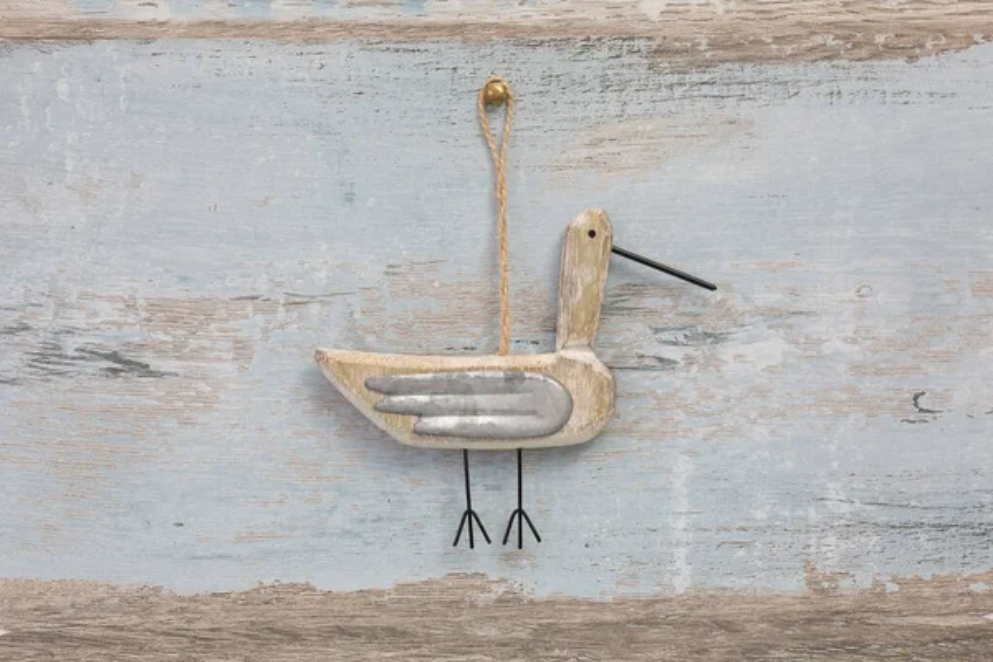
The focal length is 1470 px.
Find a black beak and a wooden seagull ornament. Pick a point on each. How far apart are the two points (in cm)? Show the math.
Black beak: at (664, 268), depth ~ 47.0 cm
Wooden seagull ornament: at (502, 381), depth ~ 45.8 cm
Gap in the image plane ~ 6.3 cm
Depth gap = 47.0 - 45.8 = 1.2 cm
Straight-line distance = sqrt(gap in the image plane**2 + depth gap**2) = sqrt(6.3**2 + 1.2**2) = 6.4 cm
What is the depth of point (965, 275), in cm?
48.2
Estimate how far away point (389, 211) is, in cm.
47.8
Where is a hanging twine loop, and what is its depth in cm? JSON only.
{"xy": [498, 159], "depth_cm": 47.4}
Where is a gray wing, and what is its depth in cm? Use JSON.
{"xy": [477, 402], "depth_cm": 45.8}
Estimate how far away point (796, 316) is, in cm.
48.3
